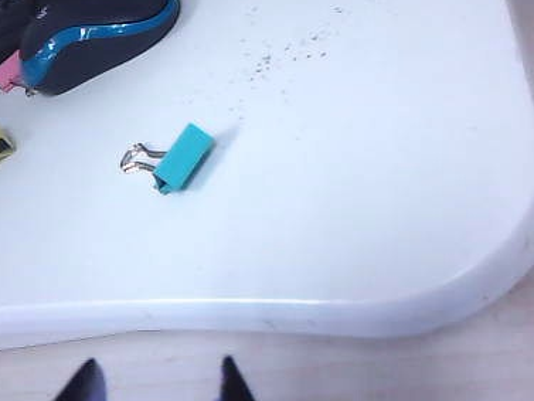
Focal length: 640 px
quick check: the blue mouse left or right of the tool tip left
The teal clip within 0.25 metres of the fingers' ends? Yes
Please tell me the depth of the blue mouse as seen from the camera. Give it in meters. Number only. 0.339
